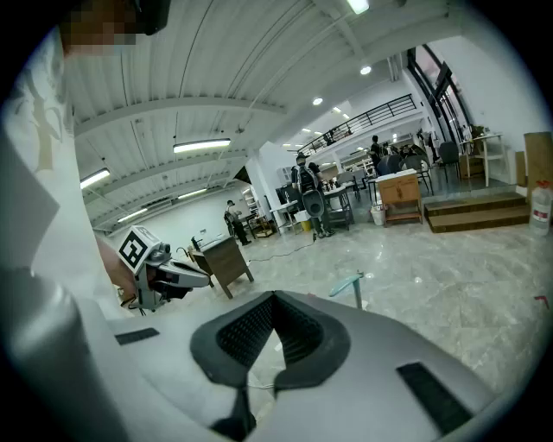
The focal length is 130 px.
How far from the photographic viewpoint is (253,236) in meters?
4.470

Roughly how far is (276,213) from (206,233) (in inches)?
121.67

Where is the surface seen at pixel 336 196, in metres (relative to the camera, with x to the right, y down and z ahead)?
(1.085, -0.569, 2.155)

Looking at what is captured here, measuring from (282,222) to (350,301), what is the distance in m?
2.964

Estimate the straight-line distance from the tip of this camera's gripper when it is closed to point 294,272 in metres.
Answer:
1.668

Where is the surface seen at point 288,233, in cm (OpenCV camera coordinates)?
(34.7, 13.8, 349.1)

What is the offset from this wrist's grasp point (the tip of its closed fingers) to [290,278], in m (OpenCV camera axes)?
(0.200, 0.571, 1.460)

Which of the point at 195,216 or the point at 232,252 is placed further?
the point at 195,216

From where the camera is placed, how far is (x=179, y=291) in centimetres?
22.7

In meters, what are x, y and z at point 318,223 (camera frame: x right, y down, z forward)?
(0.802, -0.098, 2.359)

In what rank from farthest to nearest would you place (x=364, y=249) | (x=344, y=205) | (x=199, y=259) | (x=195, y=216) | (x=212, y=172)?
1. (x=195, y=216)
2. (x=212, y=172)
3. (x=344, y=205)
4. (x=199, y=259)
5. (x=364, y=249)

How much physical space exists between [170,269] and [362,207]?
2.790 m

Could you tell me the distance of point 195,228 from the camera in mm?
4755

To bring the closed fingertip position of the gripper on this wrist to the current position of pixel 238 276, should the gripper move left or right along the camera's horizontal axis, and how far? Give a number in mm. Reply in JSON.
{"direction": "left", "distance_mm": 499}

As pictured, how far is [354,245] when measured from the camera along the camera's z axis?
65.24 inches

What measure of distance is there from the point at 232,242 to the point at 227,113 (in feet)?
7.497

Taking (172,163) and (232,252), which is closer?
(232,252)

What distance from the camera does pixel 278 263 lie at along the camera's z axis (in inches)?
81.55

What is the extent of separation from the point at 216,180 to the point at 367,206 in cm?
481.2

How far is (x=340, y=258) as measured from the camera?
1.532 metres

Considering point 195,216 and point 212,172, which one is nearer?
point 212,172

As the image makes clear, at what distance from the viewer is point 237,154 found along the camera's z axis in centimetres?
344.7

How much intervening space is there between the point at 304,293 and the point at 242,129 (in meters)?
2.911

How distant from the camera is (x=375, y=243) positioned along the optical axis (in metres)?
1.457

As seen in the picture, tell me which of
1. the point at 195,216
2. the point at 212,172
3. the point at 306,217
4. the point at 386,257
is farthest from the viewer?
the point at 195,216

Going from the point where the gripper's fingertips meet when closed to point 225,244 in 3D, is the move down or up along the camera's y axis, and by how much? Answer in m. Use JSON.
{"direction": "down", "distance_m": 0.156}

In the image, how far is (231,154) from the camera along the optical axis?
3.339 meters
